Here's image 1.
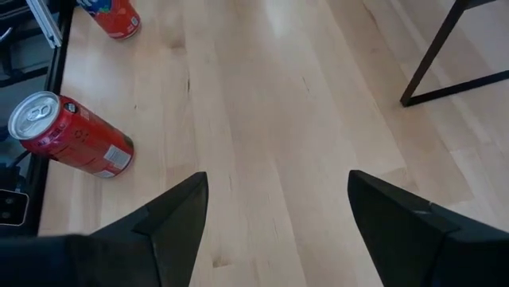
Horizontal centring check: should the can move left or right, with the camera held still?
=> Right
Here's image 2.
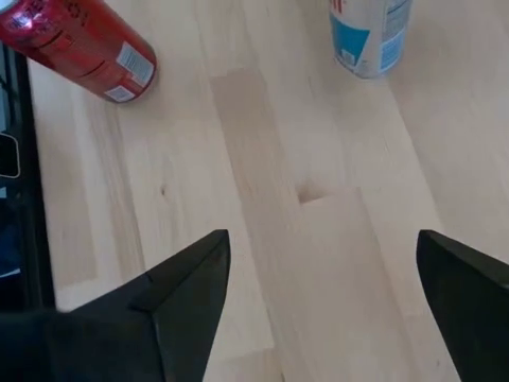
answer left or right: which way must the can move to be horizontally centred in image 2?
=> Left
